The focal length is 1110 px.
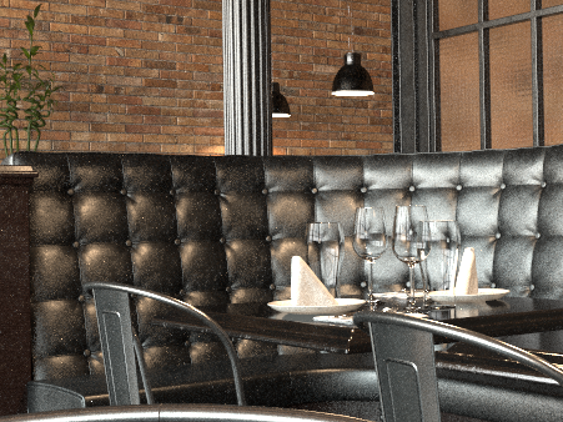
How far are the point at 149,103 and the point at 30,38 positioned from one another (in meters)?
1.00

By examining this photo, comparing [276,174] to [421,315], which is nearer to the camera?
[421,315]

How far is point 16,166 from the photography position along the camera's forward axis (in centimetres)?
346

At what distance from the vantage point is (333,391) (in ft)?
11.4

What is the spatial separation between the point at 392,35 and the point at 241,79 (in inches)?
33.4

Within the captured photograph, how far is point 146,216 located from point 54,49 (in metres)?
4.85

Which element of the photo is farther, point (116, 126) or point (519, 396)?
point (116, 126)

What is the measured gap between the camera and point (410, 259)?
8.19 feet

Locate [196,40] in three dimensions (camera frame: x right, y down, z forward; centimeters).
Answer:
(-67, -136, 894)

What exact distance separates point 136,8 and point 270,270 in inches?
203

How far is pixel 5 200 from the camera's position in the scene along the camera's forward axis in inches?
136

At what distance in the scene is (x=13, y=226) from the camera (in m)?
3.47

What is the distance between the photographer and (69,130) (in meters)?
8.40

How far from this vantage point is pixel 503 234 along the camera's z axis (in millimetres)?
3745

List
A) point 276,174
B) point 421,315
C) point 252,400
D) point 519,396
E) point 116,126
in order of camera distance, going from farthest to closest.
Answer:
point 116,126, point 276,174, point 252,400, point 519,396, point 421,315

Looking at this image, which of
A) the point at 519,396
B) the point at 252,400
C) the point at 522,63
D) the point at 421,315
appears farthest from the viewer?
the point at 522,63

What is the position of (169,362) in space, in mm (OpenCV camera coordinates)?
(-365, 499, 3722)

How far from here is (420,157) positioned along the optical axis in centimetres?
400

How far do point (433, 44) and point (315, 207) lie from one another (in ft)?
3.90

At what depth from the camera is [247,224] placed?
3977mm

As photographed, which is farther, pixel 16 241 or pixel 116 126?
pixel 116 126

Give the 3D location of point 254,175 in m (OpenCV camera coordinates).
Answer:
(-0.10, -0.13, 4.03)

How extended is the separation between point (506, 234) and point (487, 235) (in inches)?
3.1
